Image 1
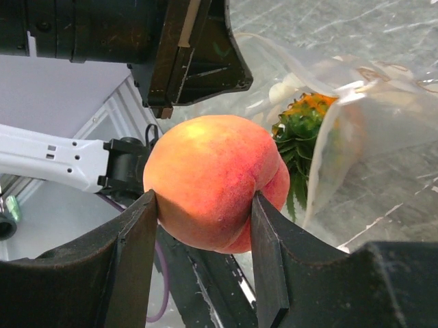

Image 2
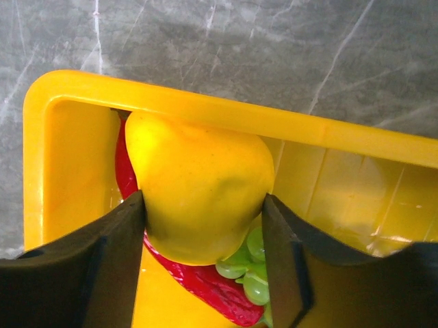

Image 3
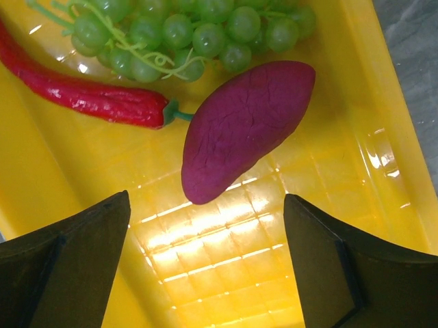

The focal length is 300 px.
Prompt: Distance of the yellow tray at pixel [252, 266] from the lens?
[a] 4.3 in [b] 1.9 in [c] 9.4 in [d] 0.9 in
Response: c

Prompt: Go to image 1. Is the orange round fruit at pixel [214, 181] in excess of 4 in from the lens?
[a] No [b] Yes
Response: b

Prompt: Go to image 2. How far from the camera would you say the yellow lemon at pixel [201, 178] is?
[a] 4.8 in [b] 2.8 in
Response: a

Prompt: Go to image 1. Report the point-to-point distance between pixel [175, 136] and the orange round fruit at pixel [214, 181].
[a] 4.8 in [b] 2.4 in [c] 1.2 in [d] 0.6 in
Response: c

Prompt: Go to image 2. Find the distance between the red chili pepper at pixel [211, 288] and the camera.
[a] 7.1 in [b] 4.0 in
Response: a

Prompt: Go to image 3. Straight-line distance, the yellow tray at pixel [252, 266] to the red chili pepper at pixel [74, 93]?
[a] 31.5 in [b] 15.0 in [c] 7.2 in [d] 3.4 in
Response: c

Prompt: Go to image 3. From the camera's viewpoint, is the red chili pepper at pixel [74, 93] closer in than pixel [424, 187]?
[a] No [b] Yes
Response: a

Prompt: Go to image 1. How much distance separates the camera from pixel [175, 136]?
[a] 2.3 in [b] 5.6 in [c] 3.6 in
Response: b

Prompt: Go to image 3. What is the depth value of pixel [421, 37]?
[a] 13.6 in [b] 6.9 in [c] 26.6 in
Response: b

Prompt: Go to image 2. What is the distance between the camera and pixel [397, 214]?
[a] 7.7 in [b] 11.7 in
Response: a

